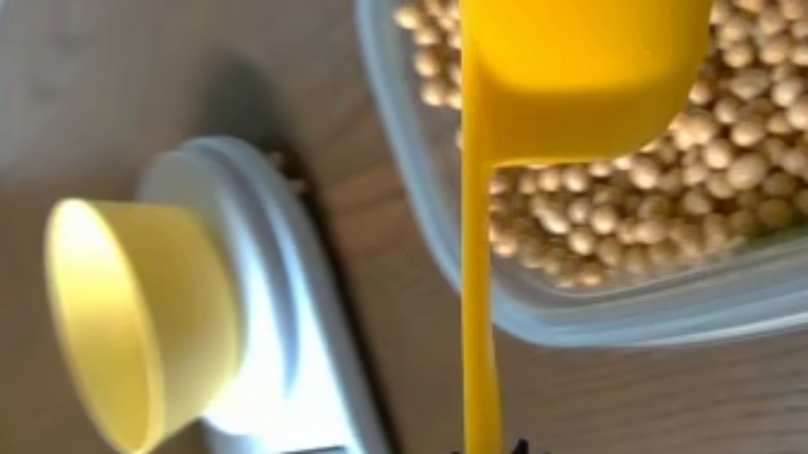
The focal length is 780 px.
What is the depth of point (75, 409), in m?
0.725
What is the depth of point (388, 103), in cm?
18.4
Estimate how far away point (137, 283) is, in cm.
30.4
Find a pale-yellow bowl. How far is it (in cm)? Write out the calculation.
Position in the image: (139, 280)
Edges: (118, 203), (177, 428)
Apparent size = √((177 − 118)² + (428 − 203)²) = 233 px
Actual size ≈ 9.8 cm
Distance from the camera = focal length × actual size / apparent size = 780 × 9.8 / 233 = 32.8 cm
